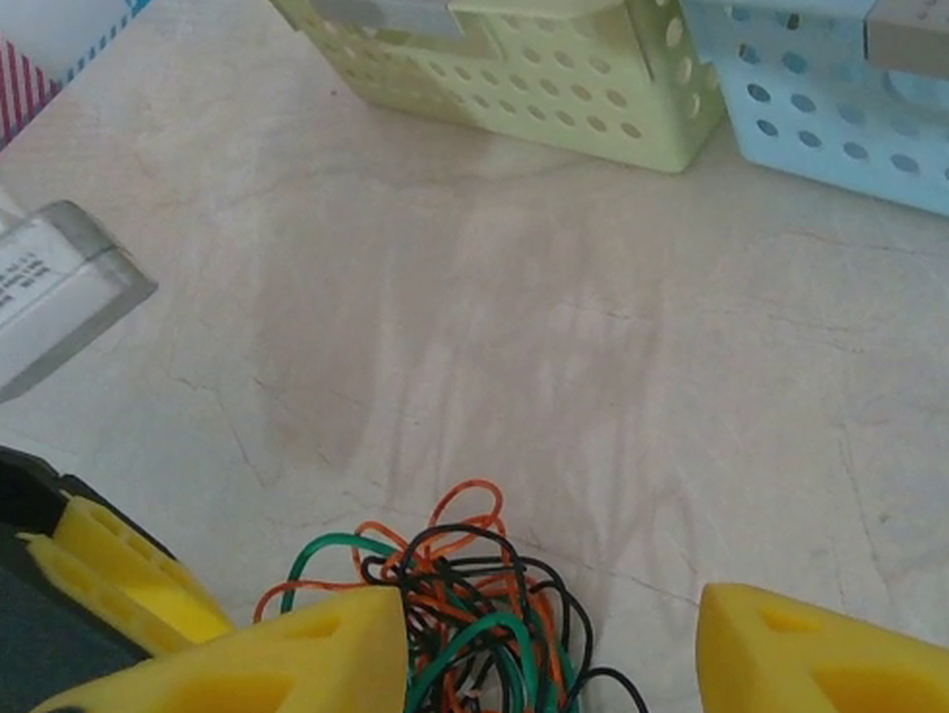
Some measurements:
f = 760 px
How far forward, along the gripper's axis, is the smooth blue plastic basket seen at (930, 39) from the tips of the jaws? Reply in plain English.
About 0.102m along the axis.
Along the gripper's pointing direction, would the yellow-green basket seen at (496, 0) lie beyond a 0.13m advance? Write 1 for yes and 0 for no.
1
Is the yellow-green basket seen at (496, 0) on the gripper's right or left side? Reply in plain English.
Left, that's it.
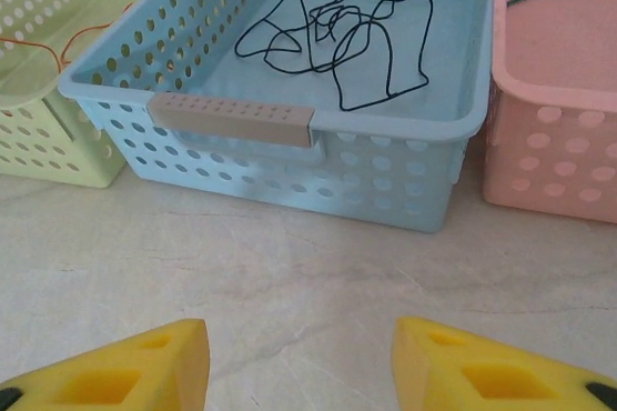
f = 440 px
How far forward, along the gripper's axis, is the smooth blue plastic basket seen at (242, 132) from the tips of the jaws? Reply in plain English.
About 0.110m along the axis.
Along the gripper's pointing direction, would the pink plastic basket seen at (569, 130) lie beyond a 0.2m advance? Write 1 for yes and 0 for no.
0
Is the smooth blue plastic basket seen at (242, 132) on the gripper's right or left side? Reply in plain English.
Left, that's it.
